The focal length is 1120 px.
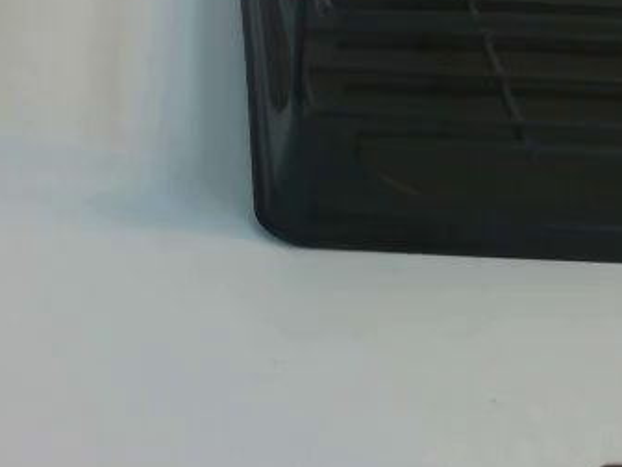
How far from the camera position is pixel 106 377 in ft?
1.03

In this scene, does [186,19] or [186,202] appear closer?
[186,202]

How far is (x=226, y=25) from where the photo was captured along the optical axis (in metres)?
0.49

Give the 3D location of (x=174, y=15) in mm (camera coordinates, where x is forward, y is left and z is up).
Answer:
(491, 59, 94)

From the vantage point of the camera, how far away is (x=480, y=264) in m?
0.37

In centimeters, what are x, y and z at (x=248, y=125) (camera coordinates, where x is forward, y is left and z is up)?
(42.7, 2.4, 4.1)

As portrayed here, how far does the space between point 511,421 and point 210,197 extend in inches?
5.28

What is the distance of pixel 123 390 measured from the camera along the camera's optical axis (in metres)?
0.31

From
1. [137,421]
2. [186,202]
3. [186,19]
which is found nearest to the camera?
[137,421]

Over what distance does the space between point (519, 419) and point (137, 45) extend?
0.24m

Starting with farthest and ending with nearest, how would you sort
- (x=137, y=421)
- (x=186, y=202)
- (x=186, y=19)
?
(x=186, y=19) > (x=186, y=202) > (x=137, y=421)

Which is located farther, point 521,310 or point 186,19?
point 186,19

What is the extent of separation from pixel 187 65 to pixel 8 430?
0.20 m

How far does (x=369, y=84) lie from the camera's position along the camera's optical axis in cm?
38.2

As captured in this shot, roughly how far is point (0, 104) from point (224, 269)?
124 mm

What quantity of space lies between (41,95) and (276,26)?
0.10m

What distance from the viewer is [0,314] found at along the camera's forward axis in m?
0.33

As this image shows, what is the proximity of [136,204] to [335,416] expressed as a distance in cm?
11.4

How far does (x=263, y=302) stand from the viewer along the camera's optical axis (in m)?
0.35

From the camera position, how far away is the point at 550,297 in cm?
36.1

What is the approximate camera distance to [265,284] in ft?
1.16

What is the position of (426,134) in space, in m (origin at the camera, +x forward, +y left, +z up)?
(0.352, -0.035, 0.030)
